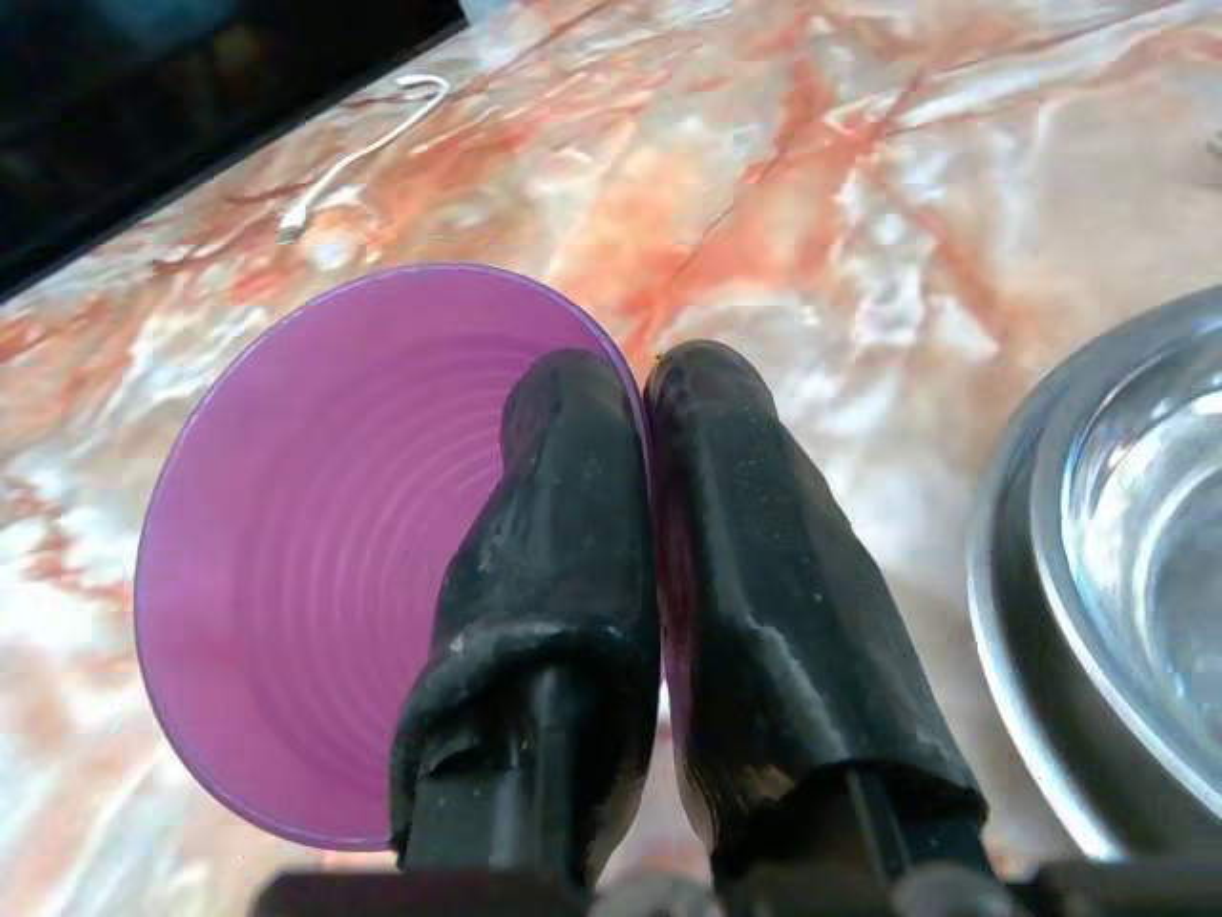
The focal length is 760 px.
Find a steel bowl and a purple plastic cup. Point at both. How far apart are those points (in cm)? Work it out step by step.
Steel bowl: pixel (1096, 530), depth ≈ 16.9 cm
Purple plastic cup: pixel (333, 469), depth ≈ 13.4 cm
Offset in the image plane ≈ 16.0 cm
Depth offset = 16.9 - 13.4 = 3.5 cm
Straight-line distance = √(offset in the image plane² + depth offset²) = √(16.0² + 3.5²) = 16.4 cm
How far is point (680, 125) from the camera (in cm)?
44.2
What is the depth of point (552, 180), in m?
0.450
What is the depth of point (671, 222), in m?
0.376
